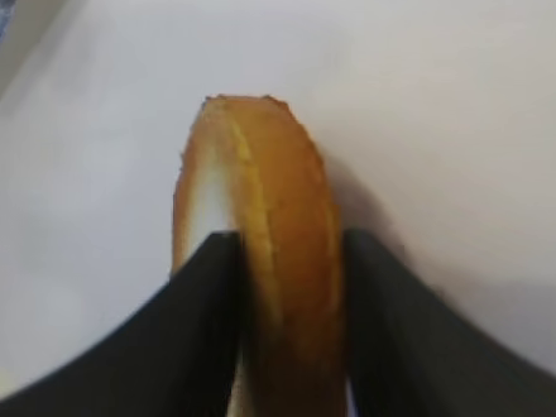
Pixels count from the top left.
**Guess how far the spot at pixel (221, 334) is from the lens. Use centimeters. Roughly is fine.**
10 centimeters from the camera.

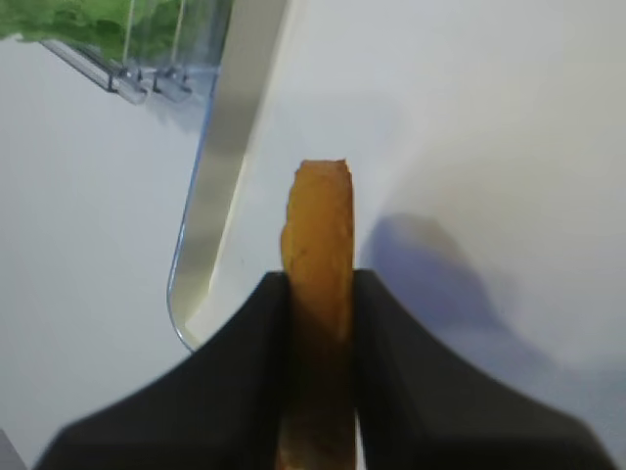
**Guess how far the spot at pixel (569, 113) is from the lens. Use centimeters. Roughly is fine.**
17 centimeters from the camera.

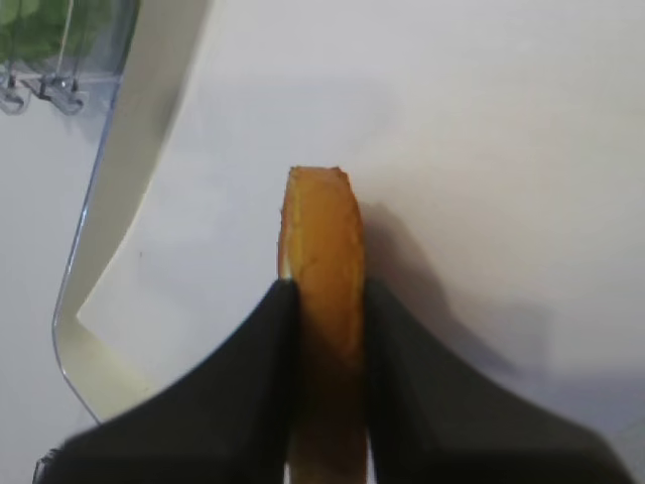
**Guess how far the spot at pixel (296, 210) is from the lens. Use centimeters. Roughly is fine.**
12 centimeters from the camera.

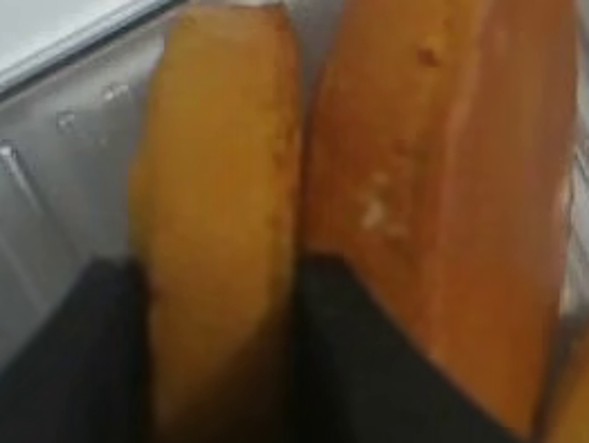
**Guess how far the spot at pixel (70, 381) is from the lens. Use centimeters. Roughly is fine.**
9 centimeters from the camera.

